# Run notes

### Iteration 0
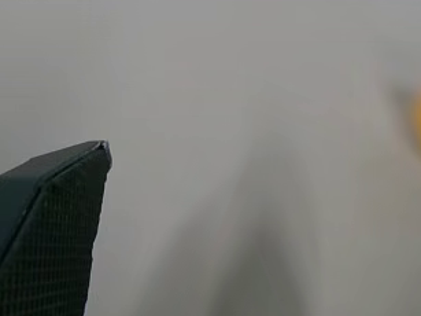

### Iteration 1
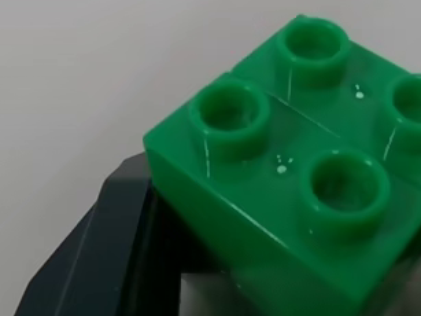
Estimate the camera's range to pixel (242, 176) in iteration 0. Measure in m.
It's about 0.163 m away.
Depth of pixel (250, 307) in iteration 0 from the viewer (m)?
Approximately 0.137 m.
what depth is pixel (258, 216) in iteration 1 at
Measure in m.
Roughly 0.065 m.
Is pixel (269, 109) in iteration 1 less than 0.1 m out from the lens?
Yes.
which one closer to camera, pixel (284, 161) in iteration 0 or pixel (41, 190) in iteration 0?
Looks like pixel (41, 190) in iteration 0.
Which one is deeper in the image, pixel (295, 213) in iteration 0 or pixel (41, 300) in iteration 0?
Pixel (295, 213) in iteration 0 sits farther back.
